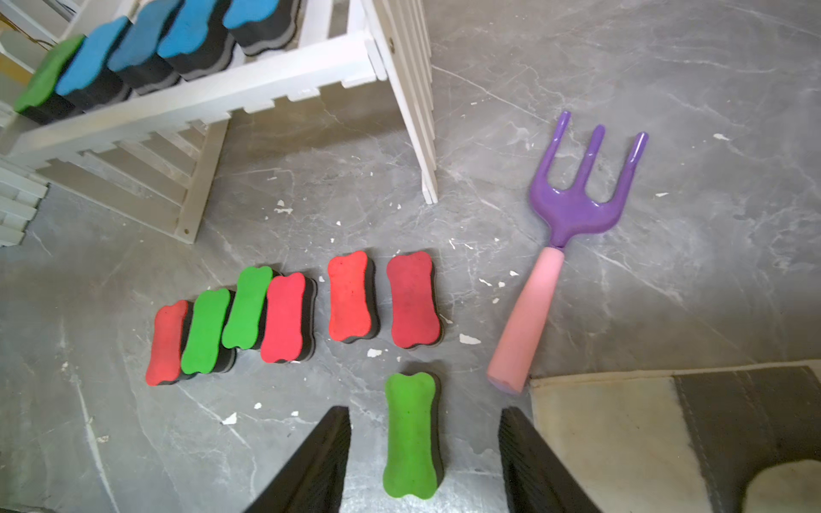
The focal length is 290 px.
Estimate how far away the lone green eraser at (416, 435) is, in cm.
19.3
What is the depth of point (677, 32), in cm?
27.8
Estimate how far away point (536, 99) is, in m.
0.287
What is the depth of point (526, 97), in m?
0.291
